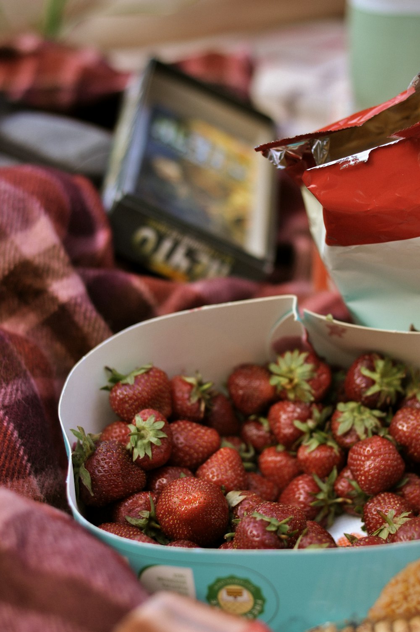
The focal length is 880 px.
the bowl logo z-depth:
34.3 centimeters
viewer distance to the point at x=365, y=164:
38.8 centimeters
the strawberry @ x=103, y=471 camera distance:
37.6 centimeters
the strawberry calyx @ x=83, y=457 depth:
38.3 centimeters
camera range to the point at x=48, y=296:
46.3 centimeters
the point at x=366, y=386 camera range:
41.4 centimeters
